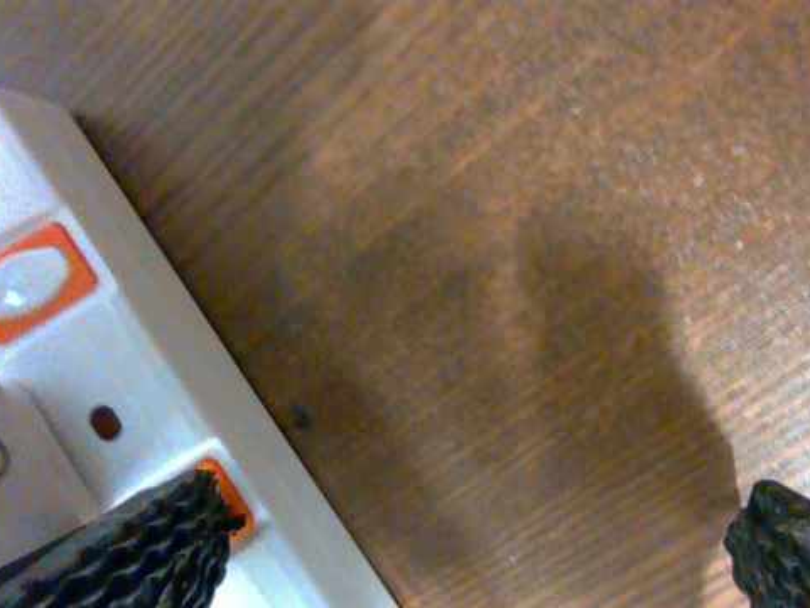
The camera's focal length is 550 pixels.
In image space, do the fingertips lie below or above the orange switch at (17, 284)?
The fingertips appear below the orange switch at (17, 284) in the photo.

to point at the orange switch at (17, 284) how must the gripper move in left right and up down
That's 8.9 centimeters to the left and 3.1 centimeters up.

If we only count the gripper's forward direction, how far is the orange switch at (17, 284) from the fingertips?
Roughly 2.3 centimeters ahead of the tips.

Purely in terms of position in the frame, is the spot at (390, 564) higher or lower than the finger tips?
The spot at (390, 564) is lower in the frame.

